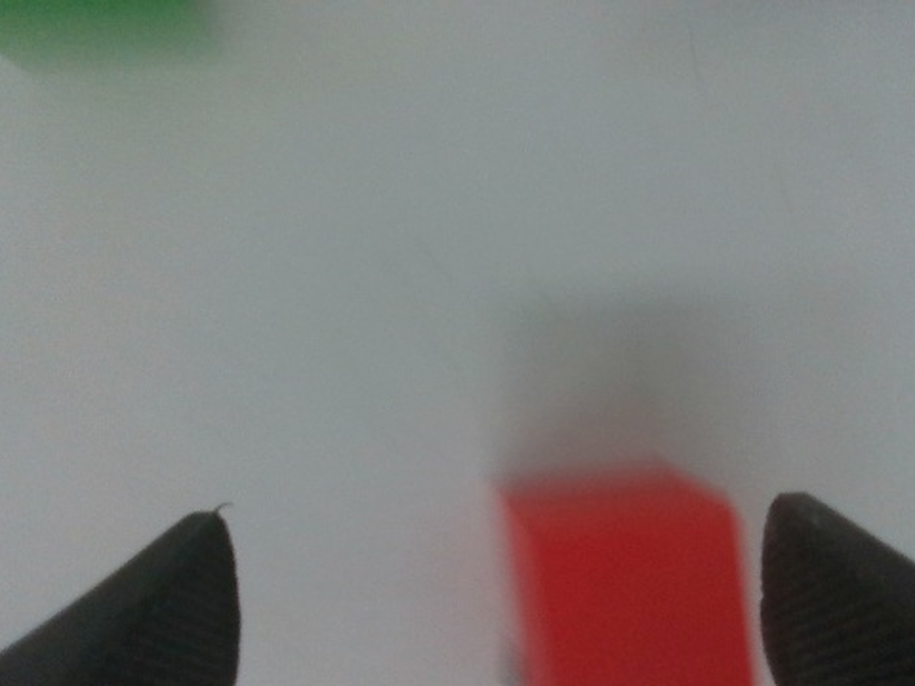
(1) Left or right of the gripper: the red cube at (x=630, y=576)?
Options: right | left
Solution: right
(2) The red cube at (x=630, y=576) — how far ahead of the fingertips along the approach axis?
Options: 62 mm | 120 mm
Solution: 62 mm
